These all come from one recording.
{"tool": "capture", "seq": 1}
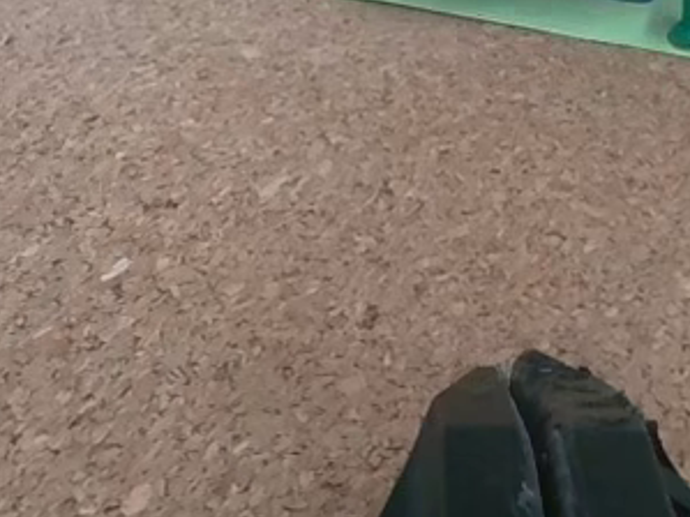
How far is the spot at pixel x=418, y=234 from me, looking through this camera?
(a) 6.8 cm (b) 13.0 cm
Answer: b
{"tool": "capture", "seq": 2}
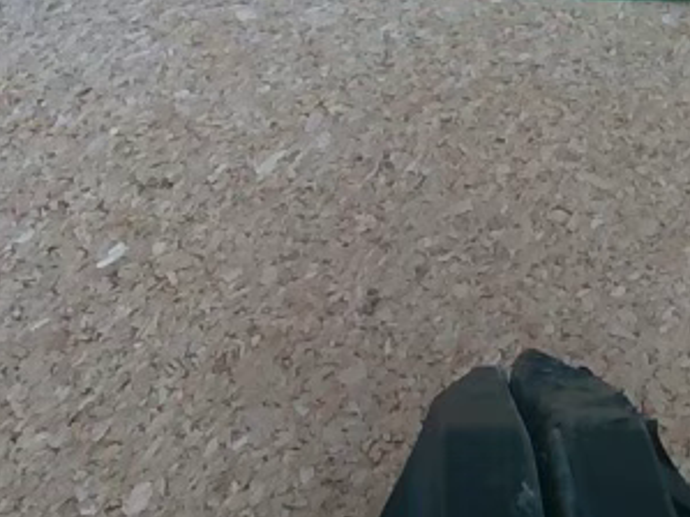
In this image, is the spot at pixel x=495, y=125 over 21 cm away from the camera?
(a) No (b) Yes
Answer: a
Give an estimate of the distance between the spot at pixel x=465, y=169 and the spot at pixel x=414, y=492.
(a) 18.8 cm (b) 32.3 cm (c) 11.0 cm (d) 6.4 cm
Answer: d
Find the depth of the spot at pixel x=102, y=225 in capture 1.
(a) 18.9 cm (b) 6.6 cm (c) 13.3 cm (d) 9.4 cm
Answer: c
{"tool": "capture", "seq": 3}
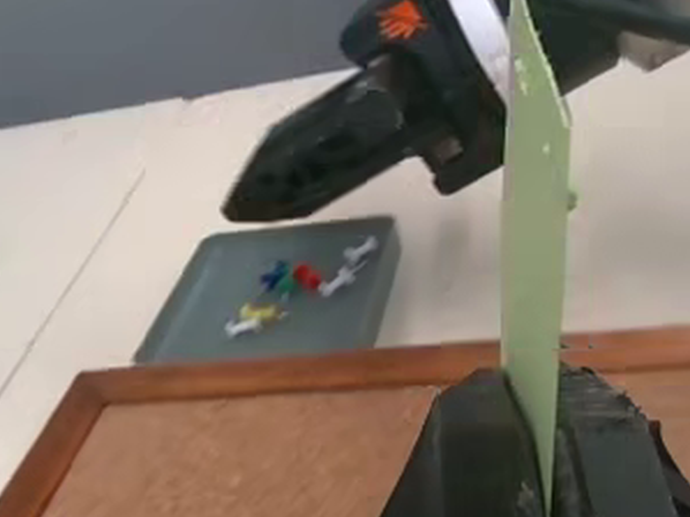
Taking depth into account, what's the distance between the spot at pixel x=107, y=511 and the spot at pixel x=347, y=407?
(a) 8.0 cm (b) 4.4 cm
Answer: a
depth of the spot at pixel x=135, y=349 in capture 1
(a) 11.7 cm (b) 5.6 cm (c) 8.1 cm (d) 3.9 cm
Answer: a
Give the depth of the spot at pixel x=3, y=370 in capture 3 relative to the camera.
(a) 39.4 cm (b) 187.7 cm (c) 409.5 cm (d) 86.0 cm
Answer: a
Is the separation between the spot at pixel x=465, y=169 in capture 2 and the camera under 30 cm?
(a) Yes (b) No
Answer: a
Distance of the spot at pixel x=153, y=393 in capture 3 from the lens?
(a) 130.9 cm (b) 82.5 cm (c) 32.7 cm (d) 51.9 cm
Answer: c
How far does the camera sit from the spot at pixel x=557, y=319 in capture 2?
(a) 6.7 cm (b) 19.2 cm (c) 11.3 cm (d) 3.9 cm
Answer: c
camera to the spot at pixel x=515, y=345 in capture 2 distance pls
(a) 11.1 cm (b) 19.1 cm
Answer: a
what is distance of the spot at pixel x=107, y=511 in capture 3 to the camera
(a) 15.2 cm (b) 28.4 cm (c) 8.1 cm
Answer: b
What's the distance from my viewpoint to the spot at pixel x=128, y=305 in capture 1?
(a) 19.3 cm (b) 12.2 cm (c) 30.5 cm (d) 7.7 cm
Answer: b
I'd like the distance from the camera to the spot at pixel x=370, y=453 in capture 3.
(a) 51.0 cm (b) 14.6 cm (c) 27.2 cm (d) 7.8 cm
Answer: c
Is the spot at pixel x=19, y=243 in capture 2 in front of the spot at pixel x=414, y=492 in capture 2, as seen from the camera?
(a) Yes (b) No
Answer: b
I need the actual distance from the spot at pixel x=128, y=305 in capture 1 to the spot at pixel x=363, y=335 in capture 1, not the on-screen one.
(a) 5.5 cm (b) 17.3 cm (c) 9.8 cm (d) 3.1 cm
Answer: d
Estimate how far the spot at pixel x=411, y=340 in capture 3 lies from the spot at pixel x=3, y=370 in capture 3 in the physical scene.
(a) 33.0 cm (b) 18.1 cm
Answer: b
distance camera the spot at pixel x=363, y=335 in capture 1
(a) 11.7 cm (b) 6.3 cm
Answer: a
